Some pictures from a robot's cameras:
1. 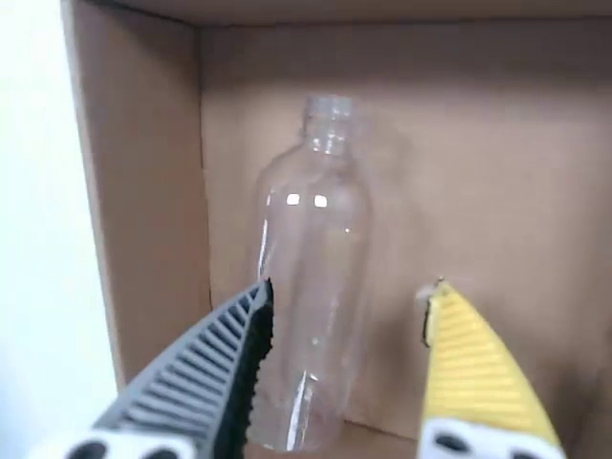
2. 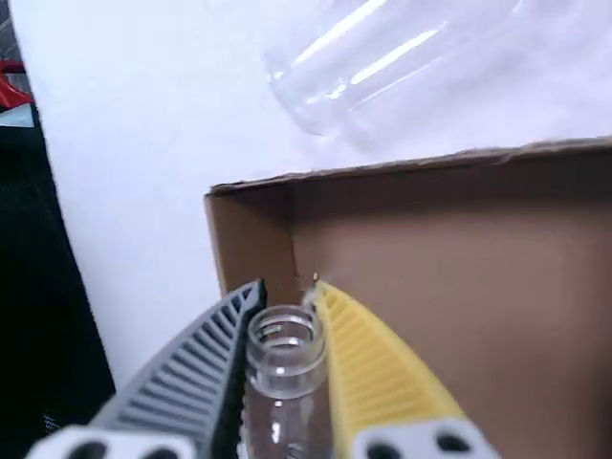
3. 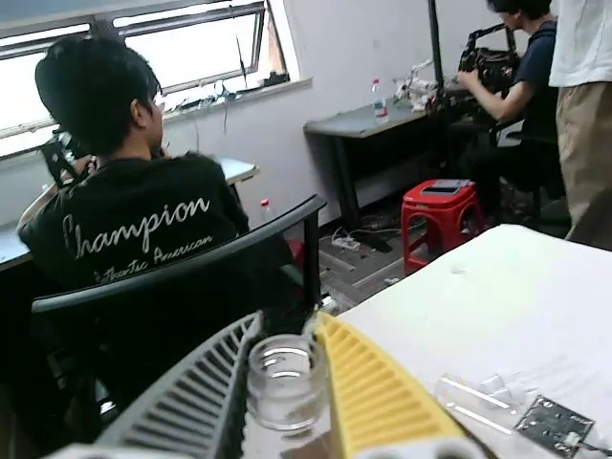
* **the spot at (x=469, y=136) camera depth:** 209.7 centimeters.
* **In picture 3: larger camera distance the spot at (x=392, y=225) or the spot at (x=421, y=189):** The spot at (x=392, y=225).
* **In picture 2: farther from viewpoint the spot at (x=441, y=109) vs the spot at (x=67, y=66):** The spot at (x=67, y=66).
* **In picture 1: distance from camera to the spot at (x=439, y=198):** 15.4 centimeters.
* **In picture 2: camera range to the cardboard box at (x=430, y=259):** 18.0 centimeters.
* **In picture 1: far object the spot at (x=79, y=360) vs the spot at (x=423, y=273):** The spot at (x=79, y=360).
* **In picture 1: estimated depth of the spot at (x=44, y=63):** 16.7 centimeters.
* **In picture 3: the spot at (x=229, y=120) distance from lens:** 220.2 centimeters.
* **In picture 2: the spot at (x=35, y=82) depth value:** 30.7 centimeters.
